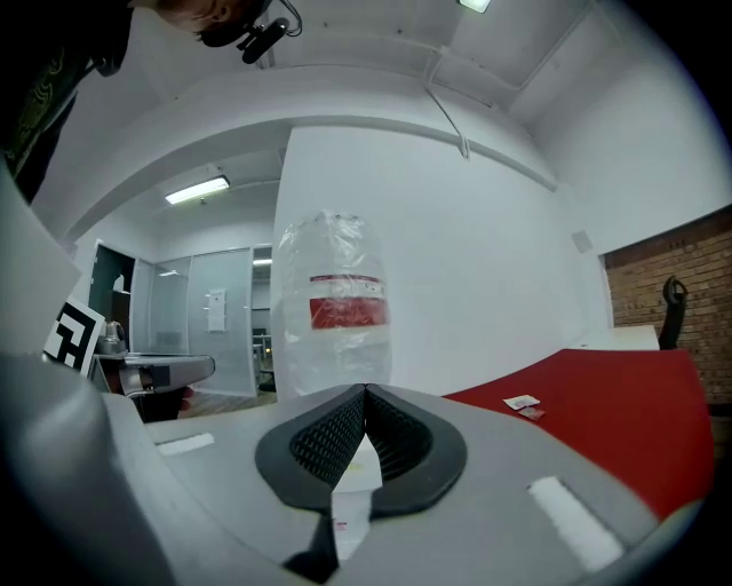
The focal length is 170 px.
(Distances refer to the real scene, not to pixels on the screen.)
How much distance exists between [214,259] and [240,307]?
984mm

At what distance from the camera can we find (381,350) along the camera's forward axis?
0.323 meters

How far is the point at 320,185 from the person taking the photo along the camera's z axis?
24.99 inches

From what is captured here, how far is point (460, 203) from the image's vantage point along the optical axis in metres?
0.731

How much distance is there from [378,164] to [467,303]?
743 millimetres

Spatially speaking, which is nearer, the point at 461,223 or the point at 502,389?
the point at 502,389

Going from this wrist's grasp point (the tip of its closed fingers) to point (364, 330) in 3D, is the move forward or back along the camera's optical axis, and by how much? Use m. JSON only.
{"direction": "forward", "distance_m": 0.200}

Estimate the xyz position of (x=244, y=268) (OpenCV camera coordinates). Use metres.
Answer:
(-1.888, -0.412, 2.340)

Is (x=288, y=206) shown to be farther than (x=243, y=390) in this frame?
No

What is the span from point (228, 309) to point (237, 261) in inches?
30.02

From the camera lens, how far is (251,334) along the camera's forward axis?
7.311 ft

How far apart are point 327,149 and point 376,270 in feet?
2.459

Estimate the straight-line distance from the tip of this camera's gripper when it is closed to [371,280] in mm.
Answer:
244

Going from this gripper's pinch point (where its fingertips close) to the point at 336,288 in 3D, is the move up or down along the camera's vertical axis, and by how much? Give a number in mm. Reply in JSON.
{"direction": "up", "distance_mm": 63}

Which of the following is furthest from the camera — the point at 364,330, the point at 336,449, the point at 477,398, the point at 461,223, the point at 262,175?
the point at 262,175

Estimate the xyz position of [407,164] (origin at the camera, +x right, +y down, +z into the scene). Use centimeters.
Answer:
(20.6, -64.7, 72.3)

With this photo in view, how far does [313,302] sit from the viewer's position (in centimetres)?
29.9

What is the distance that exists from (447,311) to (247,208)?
327.8 cm

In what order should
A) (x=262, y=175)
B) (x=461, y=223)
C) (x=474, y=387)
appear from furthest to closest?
(x=262, y=175) → (x=461, y=223) → (x=474, y=387)

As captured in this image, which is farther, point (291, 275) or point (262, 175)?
point (262, 175)

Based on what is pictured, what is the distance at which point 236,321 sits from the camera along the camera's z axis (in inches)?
87.42

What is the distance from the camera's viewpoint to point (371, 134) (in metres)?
0.730

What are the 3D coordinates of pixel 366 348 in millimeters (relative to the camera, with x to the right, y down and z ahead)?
(1, 97, 304)

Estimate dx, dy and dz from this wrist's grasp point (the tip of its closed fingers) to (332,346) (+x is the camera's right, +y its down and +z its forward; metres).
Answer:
(-0.051, 0.035, 0.181)

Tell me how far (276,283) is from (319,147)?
68.9 cm

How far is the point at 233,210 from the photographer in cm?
235.7

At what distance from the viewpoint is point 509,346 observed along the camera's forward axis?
65.5 cm
